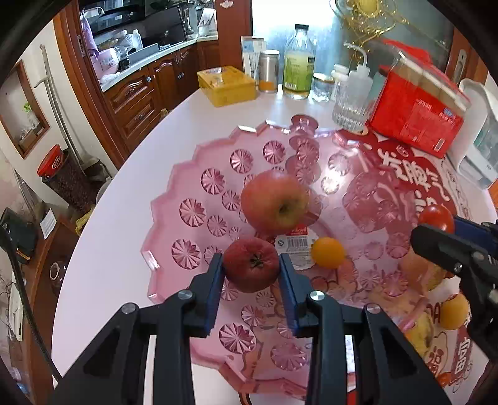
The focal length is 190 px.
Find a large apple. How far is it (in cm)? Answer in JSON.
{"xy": [274, 199], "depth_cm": 16.9}
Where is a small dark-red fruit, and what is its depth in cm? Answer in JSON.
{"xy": [251, 265], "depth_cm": 10.0}
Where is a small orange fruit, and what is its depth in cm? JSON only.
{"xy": [328, 252], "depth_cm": 17.1}
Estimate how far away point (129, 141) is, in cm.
101.0
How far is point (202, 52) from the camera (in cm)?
135.7
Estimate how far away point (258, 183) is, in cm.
17.5
